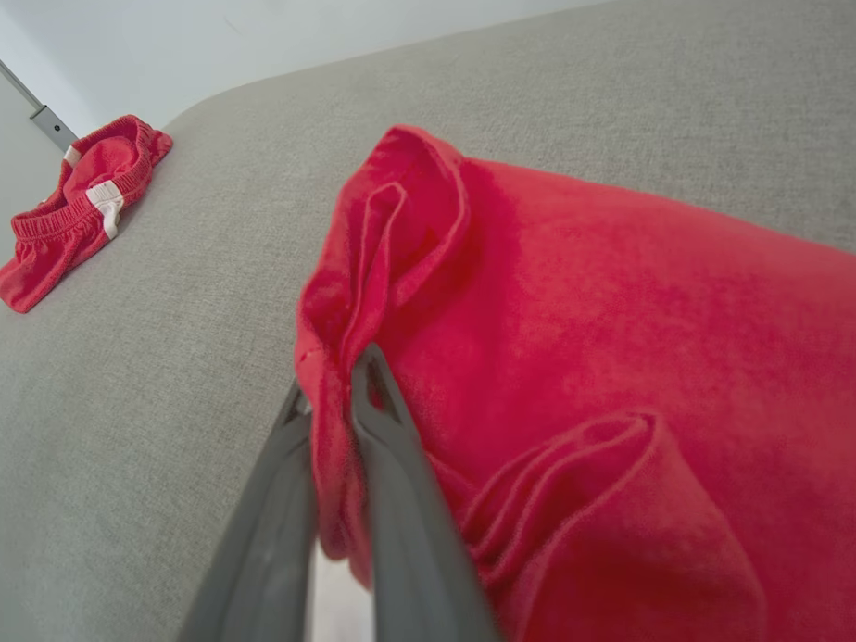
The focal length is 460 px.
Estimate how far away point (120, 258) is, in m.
0.339
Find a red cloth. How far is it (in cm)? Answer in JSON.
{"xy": [65, 231], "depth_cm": 35.7}
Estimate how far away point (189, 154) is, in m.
0.408
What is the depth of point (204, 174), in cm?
35.4
